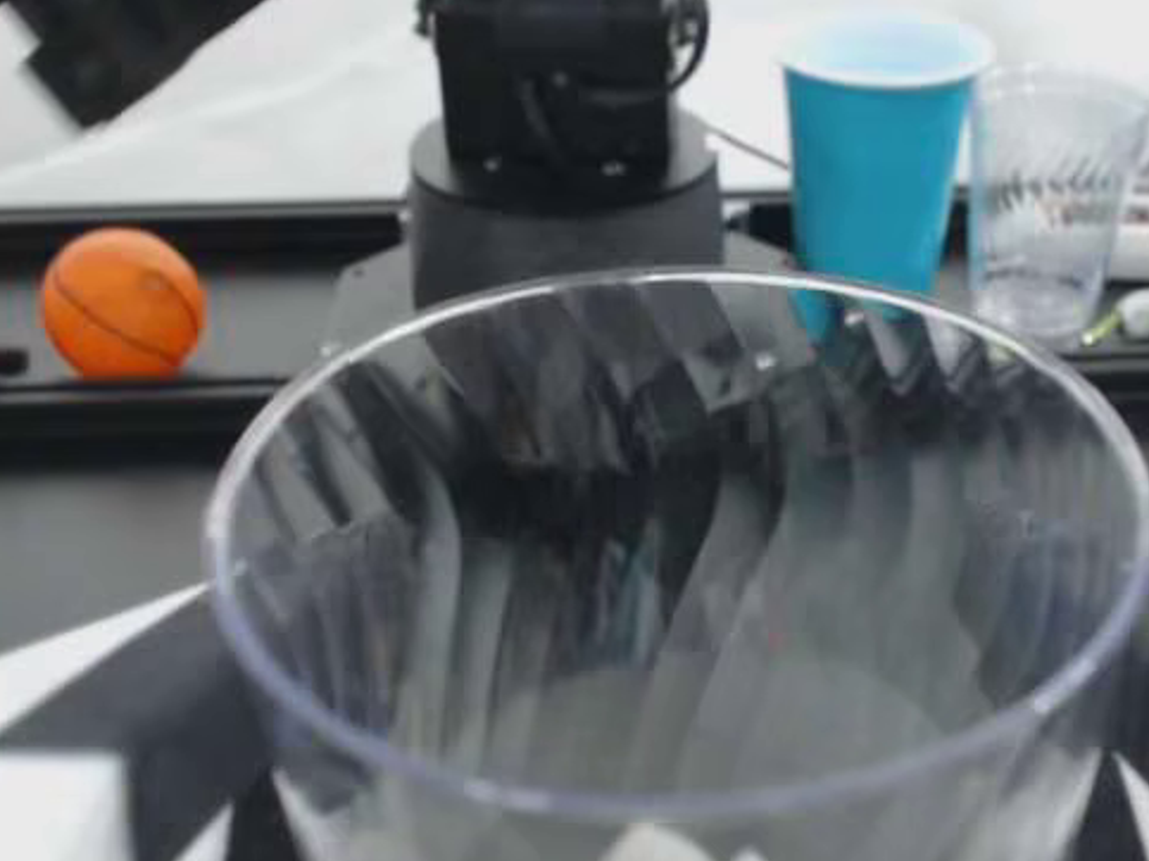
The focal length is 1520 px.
How far does the camera sit from the blue cup? Give it in centimeters. Reply in plain English. 61.5 centimetres.
teleop here, will the orange ball fit between the pads at 10 centimetres open? Reply YES or NO. YES
what is distance between the blue cup at (878, 86) and the orange ball at (122, 300)
Give it in centimeters. Reply in plain English. Roughly 31.4 centimetres.
